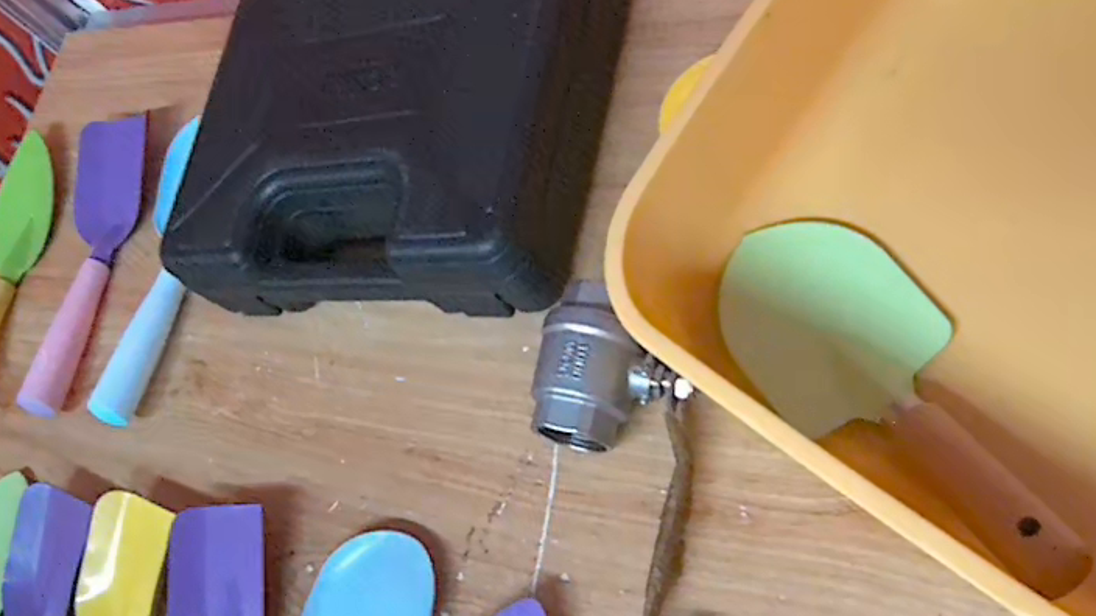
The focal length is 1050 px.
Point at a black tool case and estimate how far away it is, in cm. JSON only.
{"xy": [400, 136], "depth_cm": 50.4}
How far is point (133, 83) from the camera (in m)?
0.762
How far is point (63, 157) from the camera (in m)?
0.775
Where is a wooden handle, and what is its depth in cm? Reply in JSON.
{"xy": [1001, 511], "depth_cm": 35.1}
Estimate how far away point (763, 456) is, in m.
0.431
